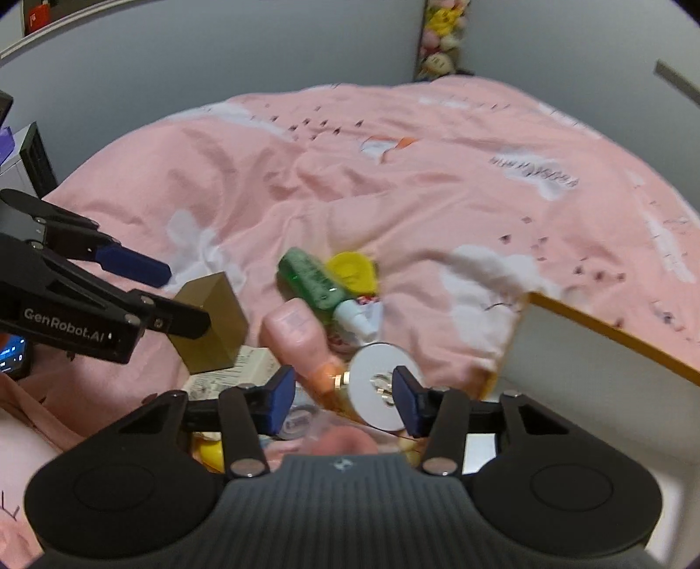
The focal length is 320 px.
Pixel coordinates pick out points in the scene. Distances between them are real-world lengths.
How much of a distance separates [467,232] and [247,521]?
343 mm

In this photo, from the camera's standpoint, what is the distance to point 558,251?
378 mm

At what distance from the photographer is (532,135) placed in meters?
0.527

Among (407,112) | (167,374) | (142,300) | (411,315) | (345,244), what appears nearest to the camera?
(142,300)

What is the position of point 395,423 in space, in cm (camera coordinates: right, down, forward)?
(3.9, 9.9, 23.6)

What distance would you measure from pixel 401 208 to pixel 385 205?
19mm

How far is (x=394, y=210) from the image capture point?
36.7 cm

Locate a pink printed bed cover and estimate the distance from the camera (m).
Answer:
[438, 197], 0.373 m

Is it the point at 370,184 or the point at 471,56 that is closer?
the point at 370,184

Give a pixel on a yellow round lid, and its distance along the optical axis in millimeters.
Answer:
(355, 272), 330 millimeters

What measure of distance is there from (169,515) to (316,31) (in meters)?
1.698

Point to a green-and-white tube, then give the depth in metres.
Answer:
(320,285), 0.278 metres

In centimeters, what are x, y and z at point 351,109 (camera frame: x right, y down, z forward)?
(1.3, -38.4, 60.4)

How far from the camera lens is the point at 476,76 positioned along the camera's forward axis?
163.5 cm

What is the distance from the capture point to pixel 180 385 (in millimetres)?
239

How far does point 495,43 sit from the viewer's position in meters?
1.389

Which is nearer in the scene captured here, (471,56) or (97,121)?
(97,121)

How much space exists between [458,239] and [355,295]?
0.406 ft

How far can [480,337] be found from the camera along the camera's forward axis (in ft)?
0.969

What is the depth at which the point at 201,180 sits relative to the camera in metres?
0.310
